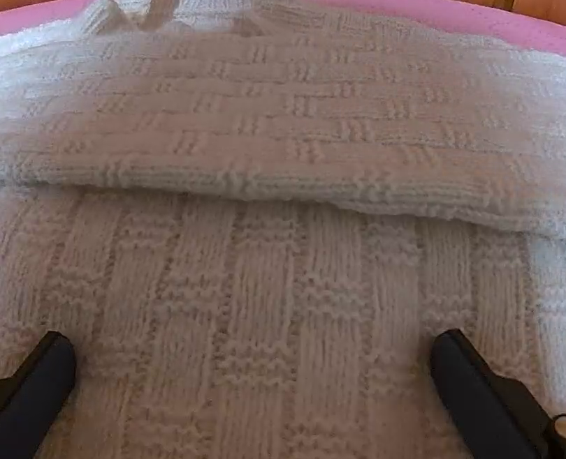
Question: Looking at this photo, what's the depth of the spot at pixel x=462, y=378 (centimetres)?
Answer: 8.6 cm.

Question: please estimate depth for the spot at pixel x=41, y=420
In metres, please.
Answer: 0.078 m.

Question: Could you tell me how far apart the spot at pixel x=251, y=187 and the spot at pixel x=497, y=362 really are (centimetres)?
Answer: 8.2 cm.

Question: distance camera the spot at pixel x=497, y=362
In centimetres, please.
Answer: 9.8 cm.

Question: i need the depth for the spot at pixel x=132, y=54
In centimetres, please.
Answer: 17.0 cm.

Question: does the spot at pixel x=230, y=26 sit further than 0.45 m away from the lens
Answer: No.

